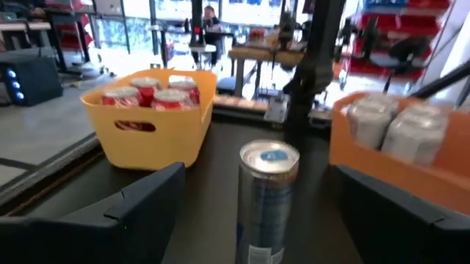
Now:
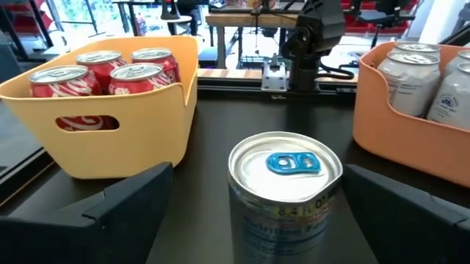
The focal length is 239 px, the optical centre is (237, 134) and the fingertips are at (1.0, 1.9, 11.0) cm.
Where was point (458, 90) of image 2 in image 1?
[397, 132]
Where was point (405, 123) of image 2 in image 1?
[361, 152]
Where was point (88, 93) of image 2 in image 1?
[137, 106]
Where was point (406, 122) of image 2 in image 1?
[362, 152]
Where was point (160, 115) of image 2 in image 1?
[183, 127]
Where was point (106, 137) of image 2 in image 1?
[145, 137]
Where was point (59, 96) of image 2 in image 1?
[118, 106]
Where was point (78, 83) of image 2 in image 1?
[131, 99]
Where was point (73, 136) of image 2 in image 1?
[122, 134]
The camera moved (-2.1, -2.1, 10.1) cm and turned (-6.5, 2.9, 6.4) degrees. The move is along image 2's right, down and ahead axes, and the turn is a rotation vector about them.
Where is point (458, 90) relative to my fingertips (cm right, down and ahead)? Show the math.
In image 1: (397, 132)
Lens distortion: small
Without the rotation = (397, 132) rotated by (6.5, -2.9, -6.4) degrees = (379, 88)
Parallax in x = 379 − 458 = -79 px
Pixels from centre = 379 − 237 = 142 px
Depth = (focal length × move right − pixels from centre × move ahead) ÷ parallax = (239 × (-2.1) − 142 × 10.1) ÷ (-79) = (-501.9 − 1434.2) ÷ (-79) = -1936.1 ÷ (-79) = 24.5 cm
Right of the camera ≈ 23.0 cm
Down from the camera ≈ -4.5 cm
Offset = (right, down, depth) − fingertips = (23.0, -4.5, 24.5) − (1.0, 1.9, 11.0) = (22.0, -6.4, 13.5) cm
Is that point where the fingertips would close? no
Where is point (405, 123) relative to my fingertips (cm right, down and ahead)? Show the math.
In image 1: (361, 152)
Lens distortion: small
Without the rotation = (361, 152) rotated by (6.5, -2.9, -6.4) degrees = (346, 112)
Parallax in x = 346 − 405 = -59 px
Pixels from centre = 346 − 237 = 109 px
Depth = (focal length × move right − pixels from centre × move ahead) ÷ parallax = (239 × (-2.1) − 109 × 10.1) ÷ (-59) = (-501.9 − 1100.9) ÷ (-59) = -1602.8 ÷ (-59) = 27.2 cm
Right of the camera ≈ 19.4 cm
Down from the camera ≈ -1.2 cm
Offset = (right, down, depth) − fingertips = (19.4, -1.2, 27.2) − (1.0, 1.9, 11.0) = (18.4, -3.1, 16.2) cm
Is that point where the fingertips would close? no
